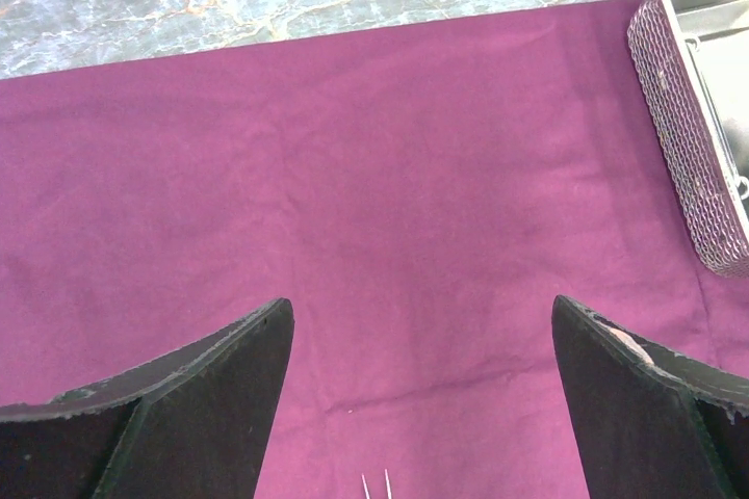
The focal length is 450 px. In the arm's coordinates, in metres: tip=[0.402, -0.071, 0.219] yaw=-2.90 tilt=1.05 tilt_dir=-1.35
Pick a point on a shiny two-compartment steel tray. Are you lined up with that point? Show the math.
Shiny two-compartment steel tray: pixel (748, 62)
Spot straight below the gripper: (411, 318)
Offset right in the picture ≈ 0.292 m
Offset up in the picture ≈ 0.218 m
Picture right, in the arm's axes = (cos(yaw), sin(yaw)) = (cos(-2.90), sin(-2.90)) = (-0.971, -0.239)
Picture up, in the arm's axes = (-sin(yaw), cos(yaw)) = (0.239, -0.971)
Move = offset right * picture right + offset up * picture up = 0.292 * (-0.971, -0.239) + 0.218 * (0.239, -0.971) = (-0.231, -0.281) m
New position = tip + move = (0.402, -0.071) + (-0.231, -0.281) = (0.171, -0.352) m
Distance to move = sqrt((-0.231)^2 + (-0.281)^2) = 0.364 m
Lined up (within 0.02 m)? 0.364 >= 0.02, so no
